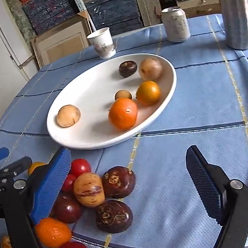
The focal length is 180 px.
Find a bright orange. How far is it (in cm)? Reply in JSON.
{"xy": [123, 113], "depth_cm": 24.2}
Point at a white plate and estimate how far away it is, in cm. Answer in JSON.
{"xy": [70, 133], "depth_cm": 30.6}
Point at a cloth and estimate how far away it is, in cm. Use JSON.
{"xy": [215, 92], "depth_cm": 26.9}
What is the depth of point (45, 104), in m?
0.458
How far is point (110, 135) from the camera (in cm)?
27.1
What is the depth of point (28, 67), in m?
1.494
